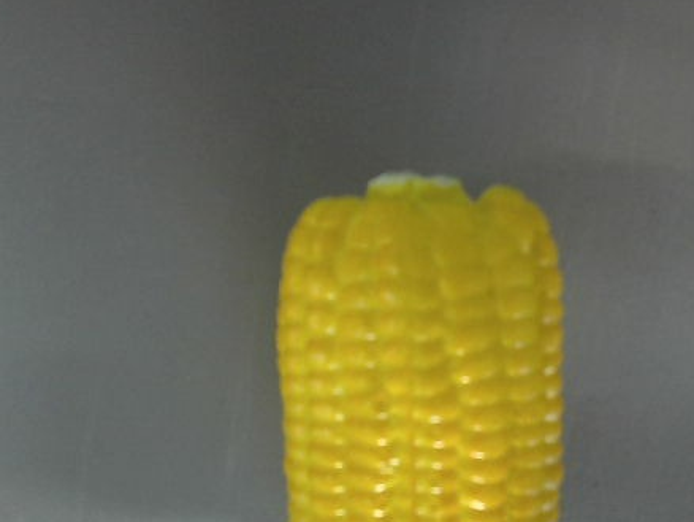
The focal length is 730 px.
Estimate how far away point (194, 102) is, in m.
0.17
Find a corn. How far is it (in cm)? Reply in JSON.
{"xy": [420, 311], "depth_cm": 11.5}
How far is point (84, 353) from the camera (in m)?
0.17
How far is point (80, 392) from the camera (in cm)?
17.5
